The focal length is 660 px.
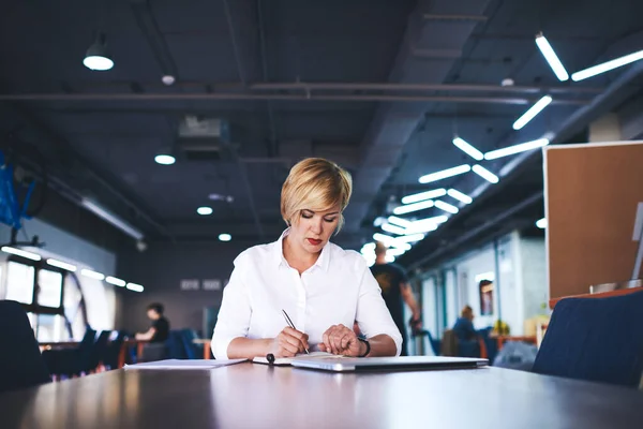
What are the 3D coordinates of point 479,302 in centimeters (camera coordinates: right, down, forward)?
(437, 245, 1830)

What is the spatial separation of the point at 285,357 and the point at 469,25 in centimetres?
477

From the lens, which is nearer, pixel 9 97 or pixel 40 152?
pixel 9 97

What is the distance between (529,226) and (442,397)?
46.8ft

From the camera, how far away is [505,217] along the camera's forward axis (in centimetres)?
1348

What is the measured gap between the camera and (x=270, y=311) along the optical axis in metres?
2.15

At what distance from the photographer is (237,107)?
9055 millimetres

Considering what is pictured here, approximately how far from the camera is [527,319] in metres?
14.3

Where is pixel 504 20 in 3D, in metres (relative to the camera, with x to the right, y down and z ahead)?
(1.81, -1.91, 6.53)

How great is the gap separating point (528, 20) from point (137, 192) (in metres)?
9.42

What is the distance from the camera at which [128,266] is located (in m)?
17.8

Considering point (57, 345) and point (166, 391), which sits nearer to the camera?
point (166, 391)

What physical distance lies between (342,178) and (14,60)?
21.6 feet

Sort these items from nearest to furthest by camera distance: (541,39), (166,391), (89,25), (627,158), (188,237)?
(166,391) < (627,158) < (541,39) < (89,25) < (188,237)

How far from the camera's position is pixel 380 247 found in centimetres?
695

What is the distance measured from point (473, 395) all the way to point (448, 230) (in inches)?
635

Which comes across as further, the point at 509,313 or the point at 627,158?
the point at 509,313

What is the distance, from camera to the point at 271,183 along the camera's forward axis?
13172 millimetres

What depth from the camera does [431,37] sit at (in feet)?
19.9

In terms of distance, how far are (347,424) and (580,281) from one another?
2.47 meters

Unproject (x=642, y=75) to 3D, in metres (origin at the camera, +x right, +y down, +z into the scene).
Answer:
(3.44, -1.49, 7.09)

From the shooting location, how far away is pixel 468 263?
1956cm

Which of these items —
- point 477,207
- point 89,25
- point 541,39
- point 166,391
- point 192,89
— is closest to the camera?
point 166,391
